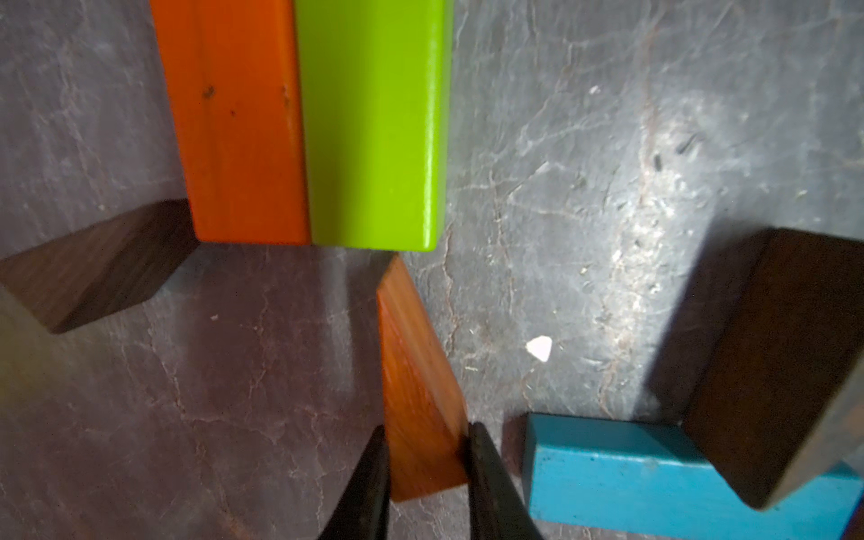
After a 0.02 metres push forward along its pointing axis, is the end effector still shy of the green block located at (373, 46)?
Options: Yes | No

No

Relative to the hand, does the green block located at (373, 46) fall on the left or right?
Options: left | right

left

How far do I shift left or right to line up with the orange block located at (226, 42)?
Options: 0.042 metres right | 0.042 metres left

0.042 metres left

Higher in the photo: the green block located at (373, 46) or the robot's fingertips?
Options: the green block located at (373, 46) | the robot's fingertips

the green block located at (373, 46)

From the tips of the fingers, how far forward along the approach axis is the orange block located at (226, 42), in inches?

0.5 inches.

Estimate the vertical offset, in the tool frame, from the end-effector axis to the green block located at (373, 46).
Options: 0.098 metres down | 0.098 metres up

0.098 metres up

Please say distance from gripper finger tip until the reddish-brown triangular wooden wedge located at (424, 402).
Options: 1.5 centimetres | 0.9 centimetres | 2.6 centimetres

2.6 centimetres

